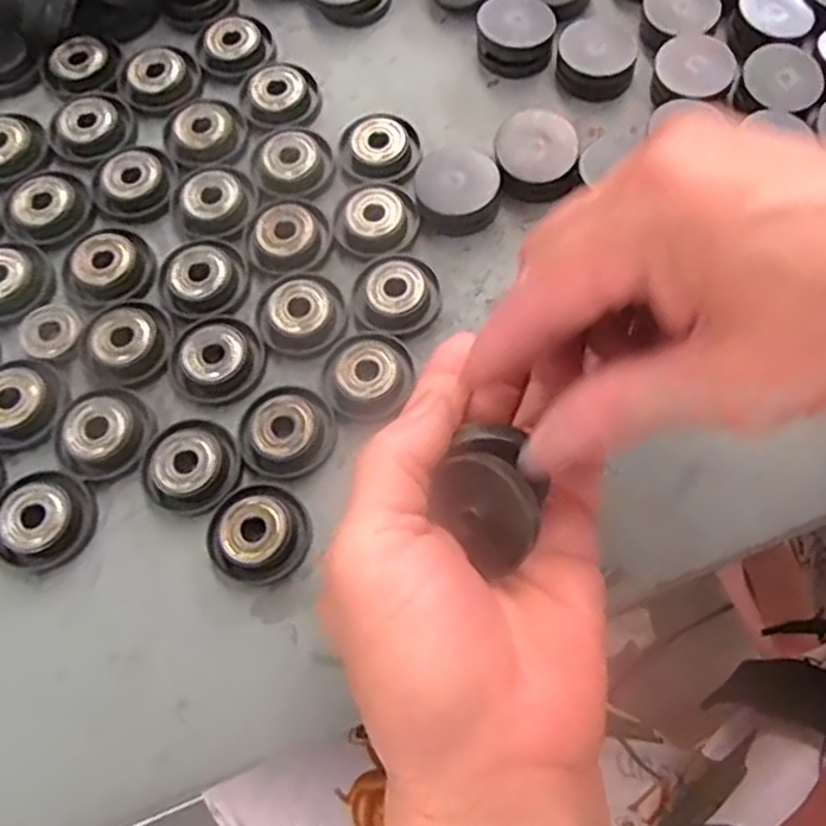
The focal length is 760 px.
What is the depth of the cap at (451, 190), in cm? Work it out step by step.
Edge pixels: (457, 144), (457, 236)
True size ≈ 3.6 cm
Apparent size = 236 − 144 = 92 px
Distance from the camera = focal length × true size ÷ apparent size = 760 × 3.6 ÷ 92 = 29.7 cm
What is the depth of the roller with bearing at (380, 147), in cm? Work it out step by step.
Edge pixels: (339, 147), (420, 147)
True size ≈ 3.3 cm
Apparent size = 420 − 339 = 81 px
Distance from the camera = focal length × true size ÷ apparent size = 760 × 3.3 ÷ 81 = 31.0 cm
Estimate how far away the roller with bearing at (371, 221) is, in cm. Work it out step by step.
Edge pixels: (333, 222), (419, 222)
True size ≈ 3.3 cm
Apparent size = 419 − 333 = 86 px
Distance from the camera = focal length × true size ÷ apparent size = 760 × 3.3 ÷ 86 = 29.2 cm
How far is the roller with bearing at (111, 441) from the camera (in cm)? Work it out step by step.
Edge pixels: (55, 431), (155, 431)
True size ≈ 3.5 cm
Apparent size = 155 − 55 = 100 px
Distance from the camera = focal length × true size ÷ apparent size = 760 × 3.5 ÷ 100 = 26.6 cm
